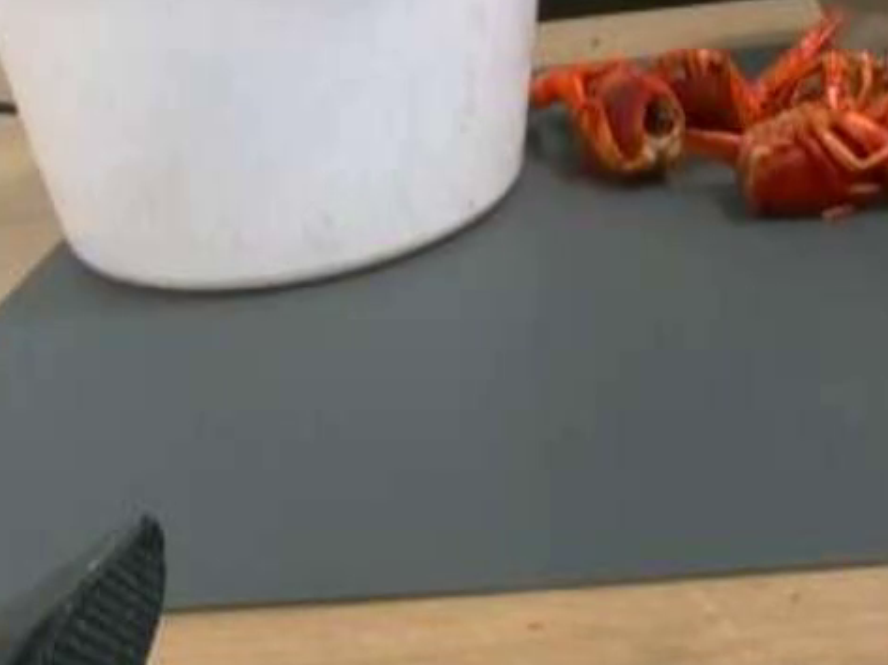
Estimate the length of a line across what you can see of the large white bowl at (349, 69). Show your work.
Actual span ≈ 17.8 cm
Opposite edges: (18, 105), (531, 50)
Span in pixels = √((531 − 18)² + (105 − 50)²) = 516 px
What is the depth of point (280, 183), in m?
0.29
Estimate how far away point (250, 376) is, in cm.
26.2
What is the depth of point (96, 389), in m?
0.27
